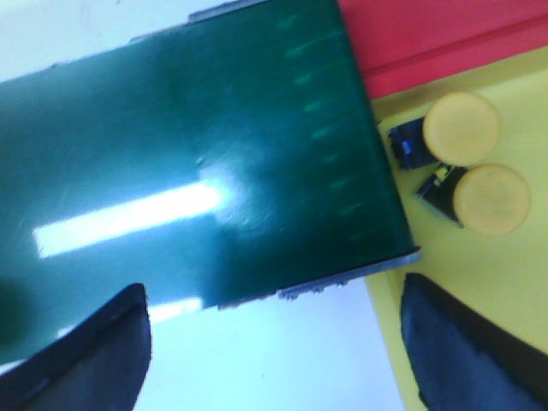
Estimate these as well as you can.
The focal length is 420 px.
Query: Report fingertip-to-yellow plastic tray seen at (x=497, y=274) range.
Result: 0.228 meters
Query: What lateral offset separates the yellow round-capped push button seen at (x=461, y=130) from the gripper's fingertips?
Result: Right: 0.091 meters
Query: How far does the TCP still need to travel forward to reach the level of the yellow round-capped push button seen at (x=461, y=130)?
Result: 0.113 meters
